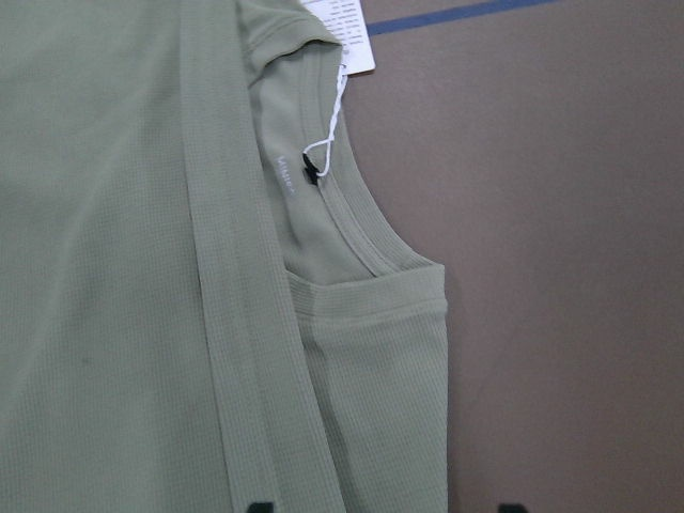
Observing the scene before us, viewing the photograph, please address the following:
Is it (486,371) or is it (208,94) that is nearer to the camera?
(486,371)

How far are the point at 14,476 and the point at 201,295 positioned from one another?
0.12 meters

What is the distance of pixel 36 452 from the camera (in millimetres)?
234

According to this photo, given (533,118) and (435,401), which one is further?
(533,118)

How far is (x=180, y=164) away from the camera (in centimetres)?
29.1

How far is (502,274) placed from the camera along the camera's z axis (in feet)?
0.86

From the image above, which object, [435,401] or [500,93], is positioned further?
[500,93]

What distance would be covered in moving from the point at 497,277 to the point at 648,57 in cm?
18.0

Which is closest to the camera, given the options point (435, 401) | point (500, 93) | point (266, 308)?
point (435, 401)

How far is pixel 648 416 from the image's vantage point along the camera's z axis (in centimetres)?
23.4

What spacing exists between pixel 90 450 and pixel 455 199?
0.741 feet

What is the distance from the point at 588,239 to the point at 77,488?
281 millimetres

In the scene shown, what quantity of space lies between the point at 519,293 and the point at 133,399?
20.2 centimetres

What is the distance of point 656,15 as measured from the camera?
0.32m

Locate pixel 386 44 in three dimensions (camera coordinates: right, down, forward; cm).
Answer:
(2.8, -13.7, 32.1)

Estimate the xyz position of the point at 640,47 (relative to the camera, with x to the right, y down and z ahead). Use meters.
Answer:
(0.188, -0.131, 0.311)

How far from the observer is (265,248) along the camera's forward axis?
0.27m

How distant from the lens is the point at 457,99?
304mm

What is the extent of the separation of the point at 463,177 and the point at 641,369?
0.13 meters

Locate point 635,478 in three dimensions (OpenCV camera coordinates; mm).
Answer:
(133, 102, 225)

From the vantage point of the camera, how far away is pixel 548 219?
0.894 feet

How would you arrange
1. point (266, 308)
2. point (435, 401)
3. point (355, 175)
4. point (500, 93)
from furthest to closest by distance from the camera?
point (500, 93)
point (355, 175)
point (266, 308)
point (435, 401)

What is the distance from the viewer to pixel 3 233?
27.9cm
